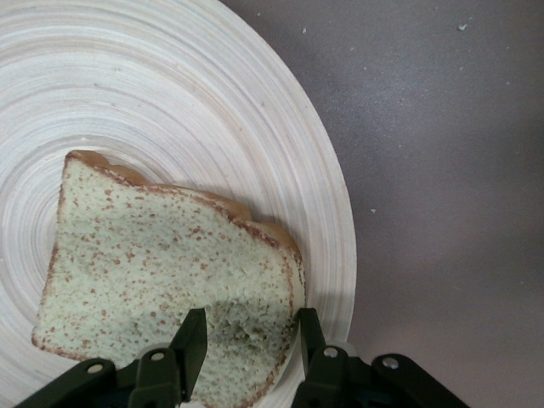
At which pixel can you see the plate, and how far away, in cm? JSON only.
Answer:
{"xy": [171, 84], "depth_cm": 16.0}

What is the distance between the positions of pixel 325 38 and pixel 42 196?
0.179m

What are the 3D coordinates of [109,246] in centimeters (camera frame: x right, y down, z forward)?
(-8.0, 2.0, 15.9)

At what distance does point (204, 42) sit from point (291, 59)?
50mm

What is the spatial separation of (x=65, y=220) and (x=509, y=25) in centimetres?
24.2

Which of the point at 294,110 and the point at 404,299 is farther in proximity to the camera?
the point at 404,299

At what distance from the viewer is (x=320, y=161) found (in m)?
0.150

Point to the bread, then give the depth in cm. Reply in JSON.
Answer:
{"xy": [161, 255], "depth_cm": 15.7}

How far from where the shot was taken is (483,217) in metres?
0.178

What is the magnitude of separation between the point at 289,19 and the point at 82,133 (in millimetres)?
126

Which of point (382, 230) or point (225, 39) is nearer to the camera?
point (225, 39)

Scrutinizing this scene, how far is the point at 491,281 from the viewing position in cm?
18.3

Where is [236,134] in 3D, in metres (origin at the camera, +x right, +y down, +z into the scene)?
(-0.018, -0.034, 0.160)

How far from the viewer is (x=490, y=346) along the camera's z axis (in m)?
0.188

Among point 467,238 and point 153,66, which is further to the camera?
point 467,238

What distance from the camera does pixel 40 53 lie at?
6.33 inches

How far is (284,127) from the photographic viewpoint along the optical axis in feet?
0.500

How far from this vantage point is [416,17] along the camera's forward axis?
168 mm

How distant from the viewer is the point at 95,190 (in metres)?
0.156
